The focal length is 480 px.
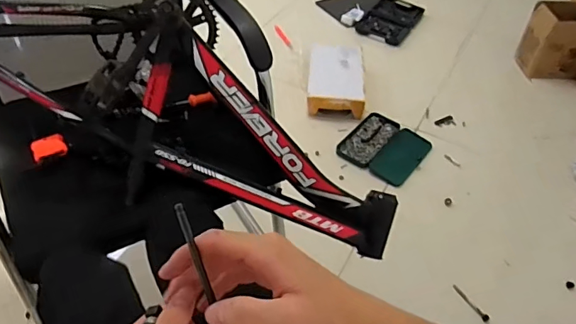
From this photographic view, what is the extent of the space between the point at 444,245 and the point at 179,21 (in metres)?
0.90

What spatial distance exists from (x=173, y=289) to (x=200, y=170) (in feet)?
1.63

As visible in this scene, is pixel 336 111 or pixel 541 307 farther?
pixel 336 111

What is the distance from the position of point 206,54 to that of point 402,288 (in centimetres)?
75.8

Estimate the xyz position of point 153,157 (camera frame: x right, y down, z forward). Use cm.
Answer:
(-23.0, -0.8, 82.4)

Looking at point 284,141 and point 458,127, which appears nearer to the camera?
point 284,141

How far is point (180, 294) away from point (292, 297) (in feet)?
0.28

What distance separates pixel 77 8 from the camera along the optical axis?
2.535ft

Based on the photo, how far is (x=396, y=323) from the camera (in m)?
0.35

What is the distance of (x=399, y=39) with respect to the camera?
1.99m

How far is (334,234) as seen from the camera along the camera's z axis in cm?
86.2

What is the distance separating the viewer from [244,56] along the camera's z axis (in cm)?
87.1

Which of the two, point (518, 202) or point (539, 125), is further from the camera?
point (539, 125)

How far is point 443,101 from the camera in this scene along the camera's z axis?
171.5 cm

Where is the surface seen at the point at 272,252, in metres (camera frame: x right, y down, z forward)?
(-0.010, 0.061, 0.325)

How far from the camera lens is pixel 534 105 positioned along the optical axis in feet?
5.80

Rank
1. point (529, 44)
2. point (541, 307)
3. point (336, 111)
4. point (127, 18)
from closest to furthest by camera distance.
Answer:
point (127, 18)
point (541, 307)
point (336, 111)
point (529, 44)

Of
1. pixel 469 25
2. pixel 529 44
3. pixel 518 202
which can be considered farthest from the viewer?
pixel 469 25

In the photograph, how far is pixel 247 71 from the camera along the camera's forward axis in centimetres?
87.3

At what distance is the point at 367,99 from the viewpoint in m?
1.75

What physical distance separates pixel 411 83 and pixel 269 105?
0.98 m

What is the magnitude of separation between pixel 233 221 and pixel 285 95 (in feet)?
1.86

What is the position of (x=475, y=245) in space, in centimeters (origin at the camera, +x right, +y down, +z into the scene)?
(51.8, 23.0, 133.4)
